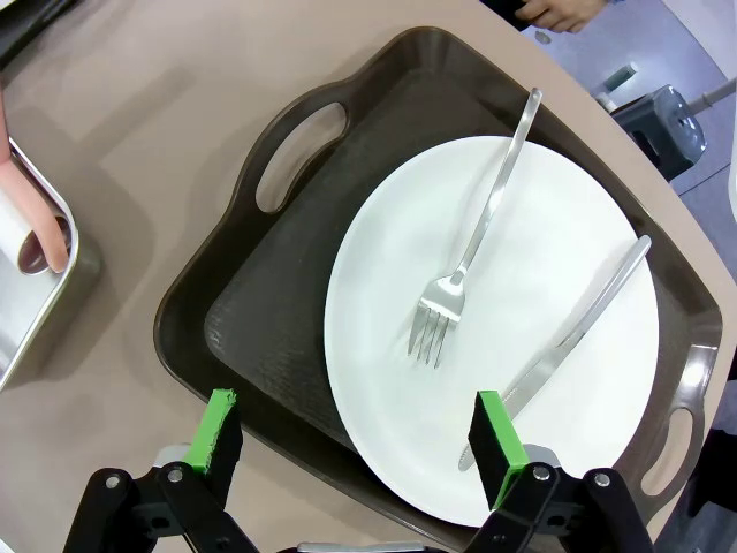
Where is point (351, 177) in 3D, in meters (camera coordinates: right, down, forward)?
(-0.011, -0.067, 0.261)

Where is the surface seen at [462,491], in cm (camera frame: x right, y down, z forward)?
(5.6, 12.6, 22.9)

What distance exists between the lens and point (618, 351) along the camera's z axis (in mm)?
268

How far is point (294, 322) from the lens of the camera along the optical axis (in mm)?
241

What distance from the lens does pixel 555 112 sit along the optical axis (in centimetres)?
30.7

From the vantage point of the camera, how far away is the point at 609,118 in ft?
1.05

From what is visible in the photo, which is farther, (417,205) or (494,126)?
(494,126)

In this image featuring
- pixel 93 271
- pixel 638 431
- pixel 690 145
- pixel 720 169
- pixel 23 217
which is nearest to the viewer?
pixel 23 217

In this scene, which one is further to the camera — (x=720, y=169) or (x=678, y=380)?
(x=720, y=169)

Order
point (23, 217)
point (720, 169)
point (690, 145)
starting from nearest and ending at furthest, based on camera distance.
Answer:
point (23, 217), point (690, 145), point (720, 169)

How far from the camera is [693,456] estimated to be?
27.4 cm

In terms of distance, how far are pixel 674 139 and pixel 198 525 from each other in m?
1.65

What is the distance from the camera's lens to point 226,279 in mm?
234

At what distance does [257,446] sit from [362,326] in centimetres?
9.6

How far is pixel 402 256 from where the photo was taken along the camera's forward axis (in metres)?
0.24

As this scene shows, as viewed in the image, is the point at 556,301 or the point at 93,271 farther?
the point at 556,301

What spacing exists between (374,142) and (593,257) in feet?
0.58

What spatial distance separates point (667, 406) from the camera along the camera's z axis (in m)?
0.29

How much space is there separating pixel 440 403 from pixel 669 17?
2.86m

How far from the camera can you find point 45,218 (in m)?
0.17

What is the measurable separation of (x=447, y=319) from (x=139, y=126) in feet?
0.78

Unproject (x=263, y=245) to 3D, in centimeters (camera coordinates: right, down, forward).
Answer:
(-6.3, -2.3, 24.3)

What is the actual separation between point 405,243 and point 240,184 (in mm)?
101
